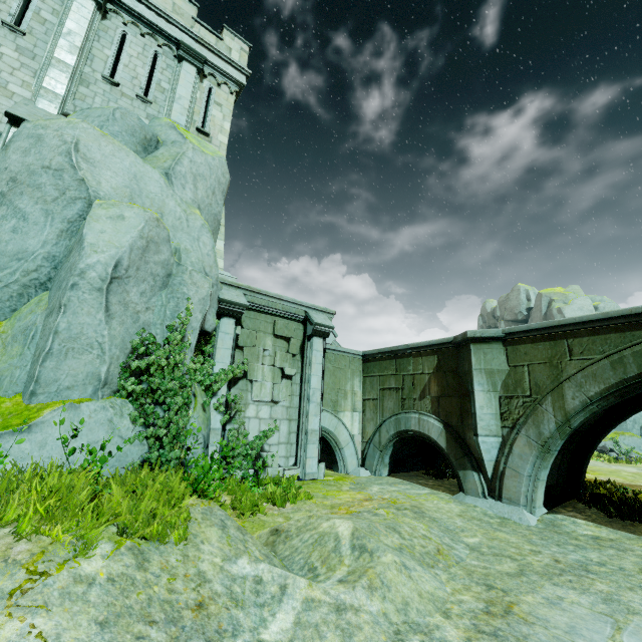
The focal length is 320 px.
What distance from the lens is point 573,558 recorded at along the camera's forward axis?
594 cm

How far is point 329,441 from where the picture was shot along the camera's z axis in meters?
12.3

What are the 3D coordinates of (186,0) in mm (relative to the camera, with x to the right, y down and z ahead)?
(-5093, -12098, 12117)

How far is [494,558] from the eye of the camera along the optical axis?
576 centimetres

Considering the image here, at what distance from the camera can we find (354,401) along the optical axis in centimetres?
1332

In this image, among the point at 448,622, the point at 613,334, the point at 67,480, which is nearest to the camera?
the point at 67,480

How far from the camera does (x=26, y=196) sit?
22.6 ft

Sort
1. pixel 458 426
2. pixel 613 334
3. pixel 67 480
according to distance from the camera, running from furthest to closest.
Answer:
pixel 458 426 > pixel 613 334 > pixel 67 480

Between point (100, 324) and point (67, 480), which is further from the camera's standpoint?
point (100, 324)

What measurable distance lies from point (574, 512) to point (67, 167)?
15.1m

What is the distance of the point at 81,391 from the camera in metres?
5.75

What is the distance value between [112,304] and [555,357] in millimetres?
10447

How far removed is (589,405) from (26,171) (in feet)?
45.6

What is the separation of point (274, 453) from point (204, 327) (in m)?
4.72

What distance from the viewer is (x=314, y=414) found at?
1117 cm

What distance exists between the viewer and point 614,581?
201 inches

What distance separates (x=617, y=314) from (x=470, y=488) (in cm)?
588

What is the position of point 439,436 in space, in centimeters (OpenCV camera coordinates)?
(383, 373, 1034)

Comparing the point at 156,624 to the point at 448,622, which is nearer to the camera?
the point at 156,624

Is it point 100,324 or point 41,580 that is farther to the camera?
point 100,324

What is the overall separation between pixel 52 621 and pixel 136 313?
5184 millimetres

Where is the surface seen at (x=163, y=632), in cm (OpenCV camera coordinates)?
(-139, 275, 283)

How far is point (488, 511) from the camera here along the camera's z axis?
8531 millimetres
